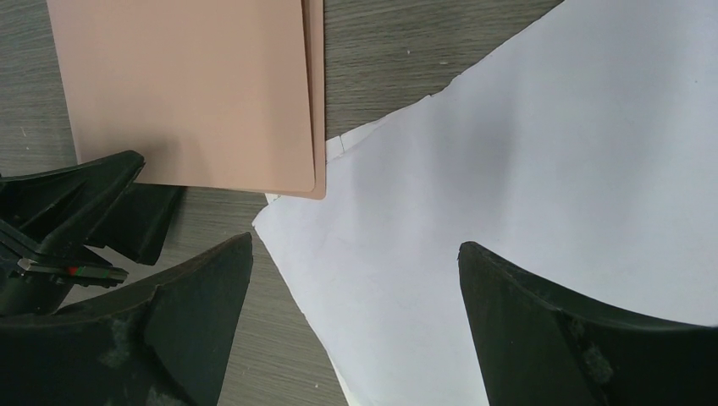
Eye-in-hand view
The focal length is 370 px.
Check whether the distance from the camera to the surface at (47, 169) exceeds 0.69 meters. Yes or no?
no
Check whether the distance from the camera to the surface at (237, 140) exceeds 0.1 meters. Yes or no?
yes
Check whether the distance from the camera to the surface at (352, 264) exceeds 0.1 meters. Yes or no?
yes
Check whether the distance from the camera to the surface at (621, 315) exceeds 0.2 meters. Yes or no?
no
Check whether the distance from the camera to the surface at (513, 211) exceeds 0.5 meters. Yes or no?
no
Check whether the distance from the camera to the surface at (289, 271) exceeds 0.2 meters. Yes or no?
yes
